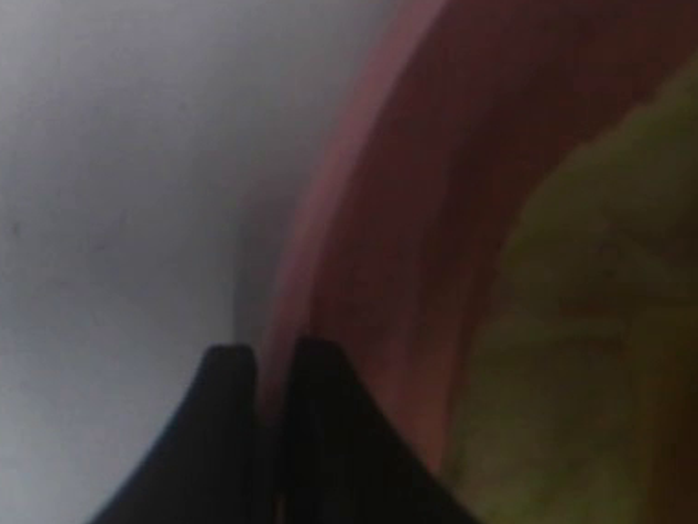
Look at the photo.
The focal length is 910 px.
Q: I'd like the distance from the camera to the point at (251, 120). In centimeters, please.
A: 12.6 cm
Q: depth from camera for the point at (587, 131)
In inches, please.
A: 4.9 in
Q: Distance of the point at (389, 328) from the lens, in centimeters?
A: 12.9 cm
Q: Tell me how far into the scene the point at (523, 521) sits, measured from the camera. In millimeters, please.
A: 139 mm
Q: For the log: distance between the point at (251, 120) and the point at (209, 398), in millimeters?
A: 43 mm
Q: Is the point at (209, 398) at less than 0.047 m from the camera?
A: Nope
